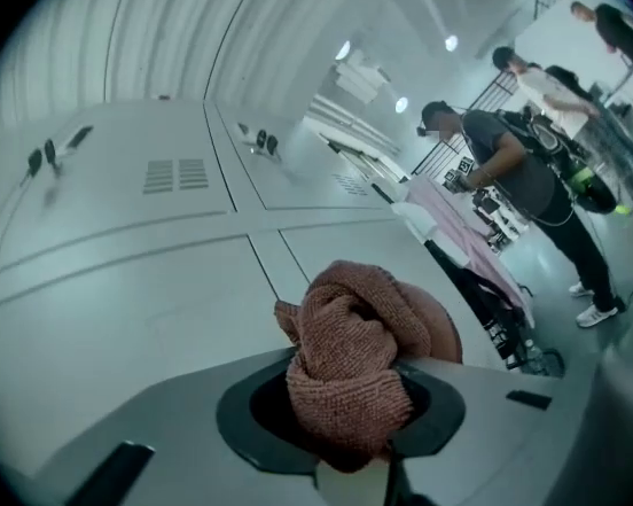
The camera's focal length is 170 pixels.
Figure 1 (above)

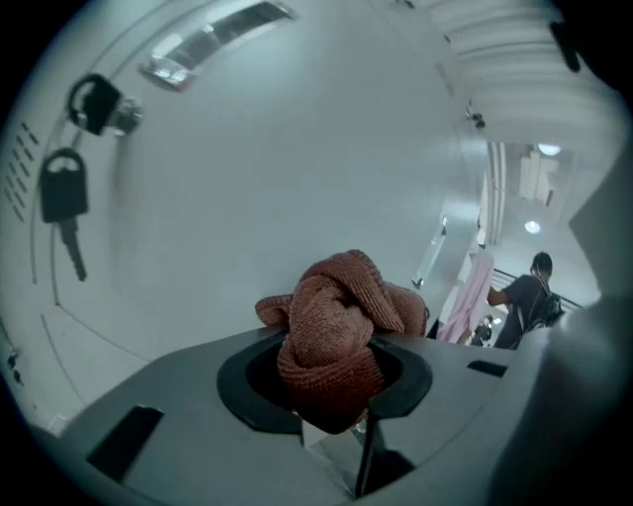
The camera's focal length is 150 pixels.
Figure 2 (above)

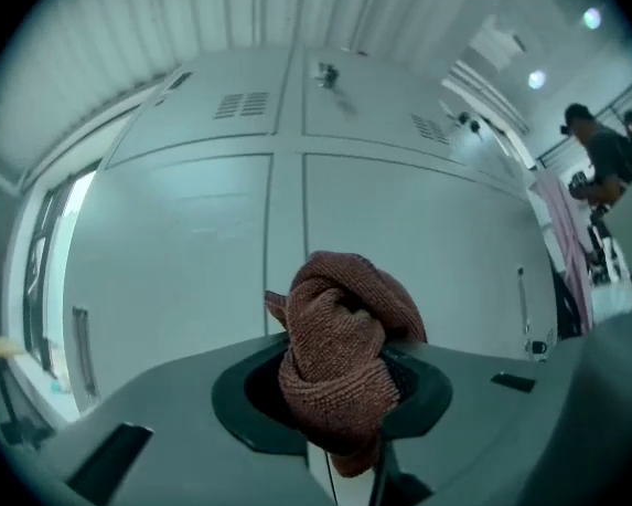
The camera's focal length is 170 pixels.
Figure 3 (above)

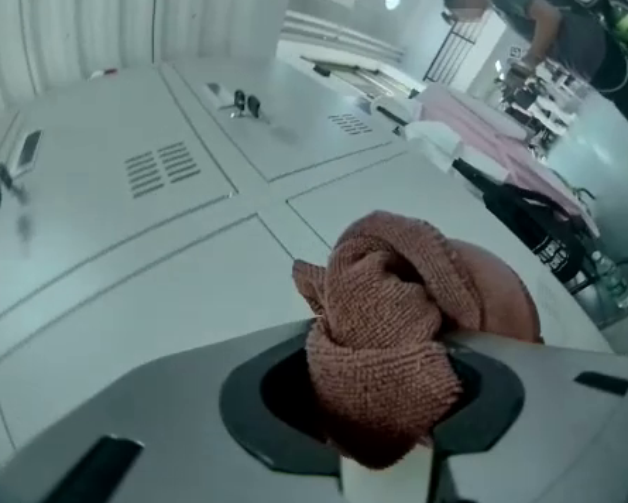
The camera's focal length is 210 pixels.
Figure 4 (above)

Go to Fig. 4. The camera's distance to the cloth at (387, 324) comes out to seven centimetres.
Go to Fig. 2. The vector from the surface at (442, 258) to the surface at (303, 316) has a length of twenty-seven centimetres.
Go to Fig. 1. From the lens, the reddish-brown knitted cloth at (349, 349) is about seven centimetres away.
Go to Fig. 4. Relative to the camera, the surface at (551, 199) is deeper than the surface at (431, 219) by twenty-six centimetres.
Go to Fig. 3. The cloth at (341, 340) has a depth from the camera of six centimetres.
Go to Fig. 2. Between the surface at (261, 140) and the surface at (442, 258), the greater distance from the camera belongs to the surface at (442, 258).
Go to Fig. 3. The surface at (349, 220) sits fourteen centimetres from the camera.
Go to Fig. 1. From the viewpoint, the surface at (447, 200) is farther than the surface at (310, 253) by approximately fifty-seven centimetres.
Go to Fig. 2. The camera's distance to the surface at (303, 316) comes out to seven centimetres.
